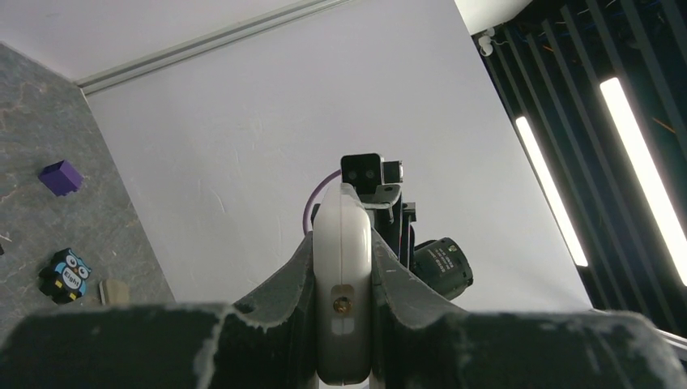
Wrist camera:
Determine whether the black owl eraser at pixel (65, 275) is narrower than 4 inches. -> yes
what is distance of the black owl eraser at pixel (65, 275) to the camera
Tell me briefly. -> Looking through the camera, the black owl eraser at pixel (65, 275) is about 17.7 inches away.
